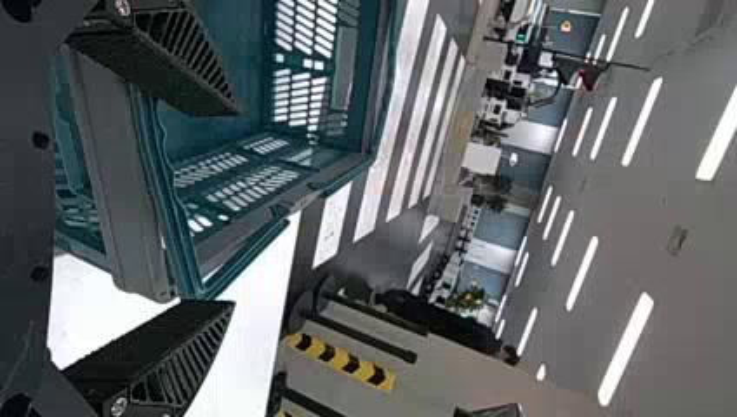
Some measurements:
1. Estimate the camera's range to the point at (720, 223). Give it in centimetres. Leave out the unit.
286.7
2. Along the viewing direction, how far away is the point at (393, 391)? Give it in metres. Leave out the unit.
2.472
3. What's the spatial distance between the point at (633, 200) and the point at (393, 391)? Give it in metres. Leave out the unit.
4.134
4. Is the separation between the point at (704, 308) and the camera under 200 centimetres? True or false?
False.
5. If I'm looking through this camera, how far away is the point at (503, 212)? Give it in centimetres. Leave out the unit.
1379.1
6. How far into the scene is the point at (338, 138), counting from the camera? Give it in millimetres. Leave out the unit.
454
